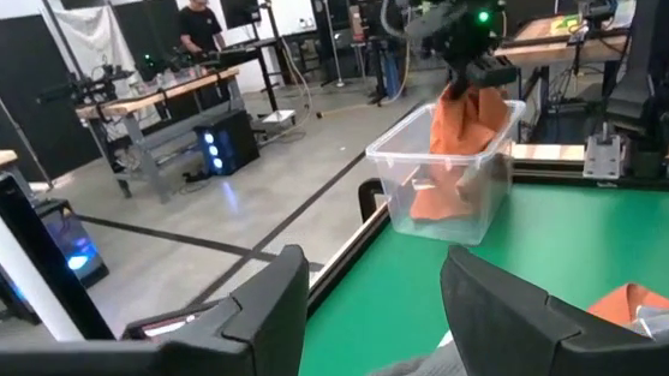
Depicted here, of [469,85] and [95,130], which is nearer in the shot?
[469,85]

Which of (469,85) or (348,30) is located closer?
(469,85)

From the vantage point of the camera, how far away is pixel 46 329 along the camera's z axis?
2095mm

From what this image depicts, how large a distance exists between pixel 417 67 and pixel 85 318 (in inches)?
193.41

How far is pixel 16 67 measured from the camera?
152.08 inches

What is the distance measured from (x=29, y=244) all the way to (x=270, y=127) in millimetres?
3335

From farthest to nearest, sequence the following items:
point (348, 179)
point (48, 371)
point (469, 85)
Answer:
point (348, 179), point (469, 85), point (48, 371)

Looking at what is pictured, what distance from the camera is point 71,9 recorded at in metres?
4.135

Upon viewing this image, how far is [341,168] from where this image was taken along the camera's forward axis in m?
3.315

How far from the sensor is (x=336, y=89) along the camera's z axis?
20.101 feet

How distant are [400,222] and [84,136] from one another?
190.09 inches

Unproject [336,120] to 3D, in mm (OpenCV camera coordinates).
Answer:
(29, -796, 4647)

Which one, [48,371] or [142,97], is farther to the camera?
[142,97]

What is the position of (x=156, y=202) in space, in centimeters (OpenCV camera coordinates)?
(-160.4, 13.1, 351.1)

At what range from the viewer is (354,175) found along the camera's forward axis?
3121 mm

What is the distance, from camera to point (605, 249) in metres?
0.513

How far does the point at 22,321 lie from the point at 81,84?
2.116m

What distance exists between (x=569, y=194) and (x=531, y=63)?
143.7 centimetres

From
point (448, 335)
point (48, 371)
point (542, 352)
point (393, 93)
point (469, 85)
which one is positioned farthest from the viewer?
point (393, 93)

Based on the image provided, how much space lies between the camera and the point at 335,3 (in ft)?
16.846

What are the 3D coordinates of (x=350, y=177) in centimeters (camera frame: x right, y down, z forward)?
(12.5, -8.5, 312.0)

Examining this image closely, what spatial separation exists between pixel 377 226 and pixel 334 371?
0.288 metres

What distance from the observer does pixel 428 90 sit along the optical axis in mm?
4954
